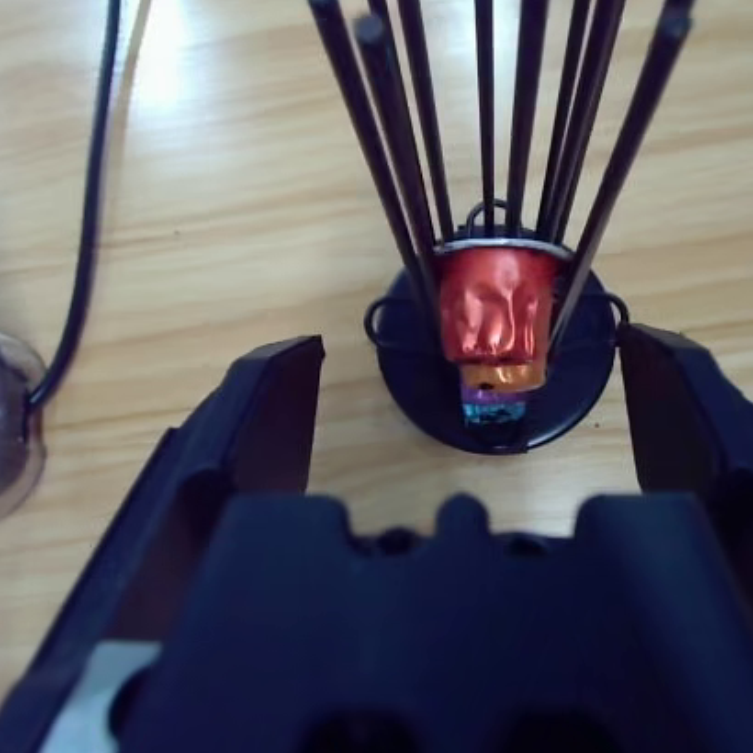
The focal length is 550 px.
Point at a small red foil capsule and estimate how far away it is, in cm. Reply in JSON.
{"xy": [494, 281], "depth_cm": 12.5}
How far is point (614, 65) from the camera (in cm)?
29.3
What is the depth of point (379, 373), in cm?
25.8
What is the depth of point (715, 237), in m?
0.268
